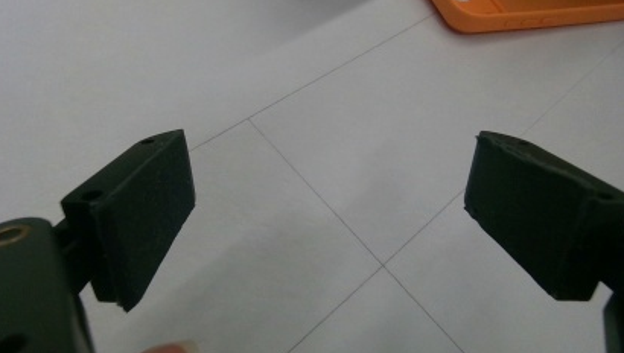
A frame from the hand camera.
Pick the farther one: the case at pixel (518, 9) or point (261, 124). the case at pixel (518, 9)
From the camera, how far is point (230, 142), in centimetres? 15.3 centimetres
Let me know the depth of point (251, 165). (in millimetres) 148 millimetres
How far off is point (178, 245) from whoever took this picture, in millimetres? 127 millimetres
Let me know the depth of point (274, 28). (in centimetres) 19.8 centimetres
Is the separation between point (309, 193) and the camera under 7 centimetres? no
